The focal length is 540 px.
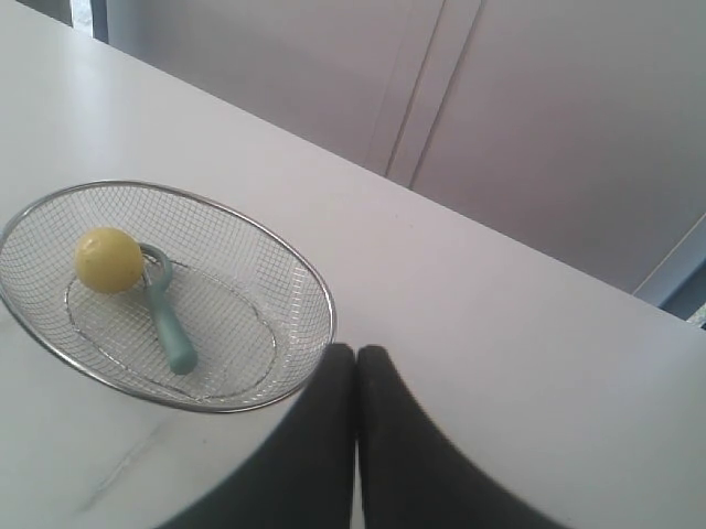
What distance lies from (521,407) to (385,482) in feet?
1.709

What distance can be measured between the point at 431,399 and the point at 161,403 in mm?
255

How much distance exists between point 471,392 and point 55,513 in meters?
0.367

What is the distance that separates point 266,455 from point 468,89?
112.1 centimetres

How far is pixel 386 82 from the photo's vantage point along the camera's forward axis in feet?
3.879

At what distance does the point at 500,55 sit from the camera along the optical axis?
104.4 cm

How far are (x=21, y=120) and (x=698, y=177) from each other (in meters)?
1.106

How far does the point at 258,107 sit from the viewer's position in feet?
4.548

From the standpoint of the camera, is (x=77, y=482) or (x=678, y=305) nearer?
(x=77, y=482)

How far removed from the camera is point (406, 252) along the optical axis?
67.1 cm

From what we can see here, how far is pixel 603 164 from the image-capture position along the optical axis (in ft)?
3.552

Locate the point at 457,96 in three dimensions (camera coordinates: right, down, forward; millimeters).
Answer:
(219, -301, 1133)

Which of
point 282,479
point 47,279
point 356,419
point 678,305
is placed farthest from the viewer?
point 678,305

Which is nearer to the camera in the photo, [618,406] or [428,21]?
[618,406]

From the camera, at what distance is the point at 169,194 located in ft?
1.839

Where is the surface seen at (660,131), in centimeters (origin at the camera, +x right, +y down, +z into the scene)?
(56.2, -19.9, 99.9)

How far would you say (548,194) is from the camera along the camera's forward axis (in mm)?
1176

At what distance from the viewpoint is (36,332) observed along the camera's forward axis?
414mm

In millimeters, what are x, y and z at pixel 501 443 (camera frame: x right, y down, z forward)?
(140, 189, 511)

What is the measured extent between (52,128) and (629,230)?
3.486 ft

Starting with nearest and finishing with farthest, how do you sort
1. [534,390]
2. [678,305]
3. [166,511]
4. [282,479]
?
[282,479]
[166,511]
[534,390]
[678,305]

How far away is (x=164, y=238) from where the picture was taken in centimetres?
57.1
